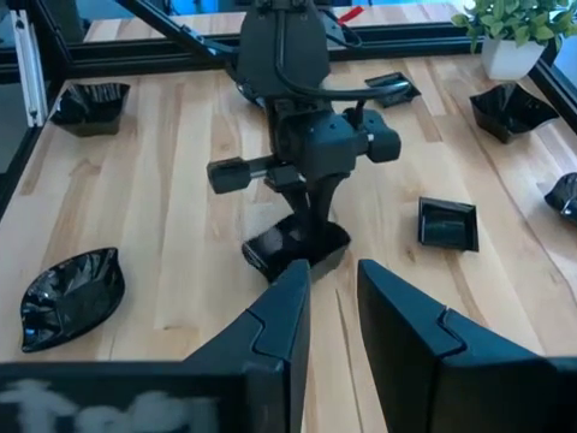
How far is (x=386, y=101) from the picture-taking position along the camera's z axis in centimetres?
54.8

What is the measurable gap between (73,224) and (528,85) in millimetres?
650

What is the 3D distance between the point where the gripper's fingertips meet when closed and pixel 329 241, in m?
0.273

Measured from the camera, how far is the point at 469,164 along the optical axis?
1.581 feet

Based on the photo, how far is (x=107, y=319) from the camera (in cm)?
37.5

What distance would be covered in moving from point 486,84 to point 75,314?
2.006 feet

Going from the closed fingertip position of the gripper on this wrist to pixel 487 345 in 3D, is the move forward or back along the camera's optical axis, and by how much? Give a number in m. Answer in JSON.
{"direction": "back", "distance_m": 0.048}

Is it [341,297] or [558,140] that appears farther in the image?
[558,140]

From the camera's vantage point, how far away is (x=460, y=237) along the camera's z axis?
406 mm

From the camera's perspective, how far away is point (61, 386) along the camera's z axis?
1.37 inches

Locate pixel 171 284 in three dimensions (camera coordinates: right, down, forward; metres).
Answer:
(-0.116, 0.068, 0.396)

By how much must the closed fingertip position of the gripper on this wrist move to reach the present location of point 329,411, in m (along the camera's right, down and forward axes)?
(0.019, 0.143, 0.212)

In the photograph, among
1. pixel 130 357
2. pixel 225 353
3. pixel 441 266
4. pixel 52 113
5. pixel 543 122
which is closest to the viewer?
pixel 225 353

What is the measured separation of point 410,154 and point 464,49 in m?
0.273

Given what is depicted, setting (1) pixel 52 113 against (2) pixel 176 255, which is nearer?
(2) pixel 176 255

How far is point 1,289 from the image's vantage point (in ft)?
1.303

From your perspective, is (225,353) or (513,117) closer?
(225,353)

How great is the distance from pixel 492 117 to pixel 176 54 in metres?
0.476

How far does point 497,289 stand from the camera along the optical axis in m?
0.379

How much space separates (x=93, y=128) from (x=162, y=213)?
0.177m

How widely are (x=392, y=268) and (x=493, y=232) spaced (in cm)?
12.5

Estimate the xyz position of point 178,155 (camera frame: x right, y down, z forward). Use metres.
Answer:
(-0.140, -0.078, 0.507)

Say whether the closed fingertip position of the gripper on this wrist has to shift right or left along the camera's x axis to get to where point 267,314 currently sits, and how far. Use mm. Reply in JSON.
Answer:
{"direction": "left", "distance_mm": 19}

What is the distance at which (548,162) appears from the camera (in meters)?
0.479

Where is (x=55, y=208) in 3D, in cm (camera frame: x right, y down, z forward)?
(-26.6, -0.9, 45.8)

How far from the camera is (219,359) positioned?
0.192ft

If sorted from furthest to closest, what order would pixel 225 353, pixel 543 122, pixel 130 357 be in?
pixel 543 122 → pixel 130 357 → pixel 225 353
